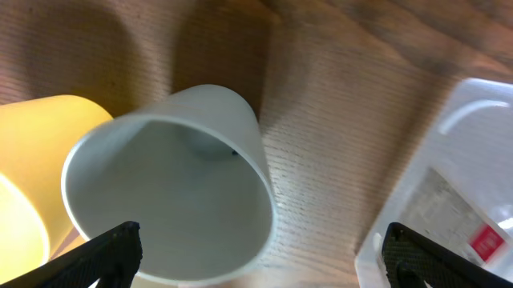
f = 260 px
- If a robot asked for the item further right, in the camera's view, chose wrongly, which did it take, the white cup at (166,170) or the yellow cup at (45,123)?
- the yellow cup
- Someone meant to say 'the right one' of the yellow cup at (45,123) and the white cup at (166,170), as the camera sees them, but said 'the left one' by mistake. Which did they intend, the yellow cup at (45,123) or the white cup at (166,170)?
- the white cup
